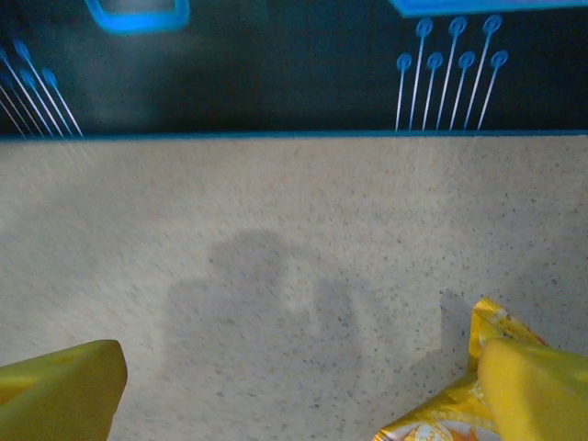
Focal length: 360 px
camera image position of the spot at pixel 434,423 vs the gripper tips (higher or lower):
Lower.
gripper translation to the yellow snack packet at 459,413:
Right 92 millimeters / down 115 millimeters / forward 67 millimeters.
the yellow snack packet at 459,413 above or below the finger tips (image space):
Below.
